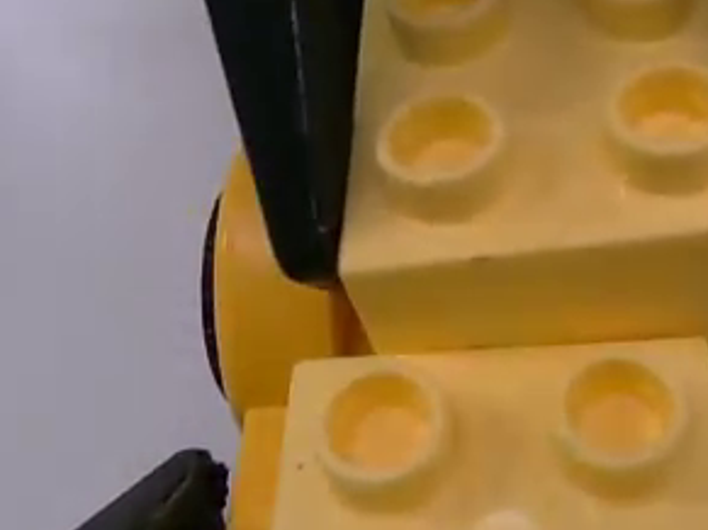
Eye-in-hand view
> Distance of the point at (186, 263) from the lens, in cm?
~14.0 cm.
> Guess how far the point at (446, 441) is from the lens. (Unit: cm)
~6.7 cm.
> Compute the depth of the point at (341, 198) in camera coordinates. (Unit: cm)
~7.4 cm.
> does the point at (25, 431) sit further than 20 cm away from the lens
No.
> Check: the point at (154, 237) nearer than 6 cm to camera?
No.
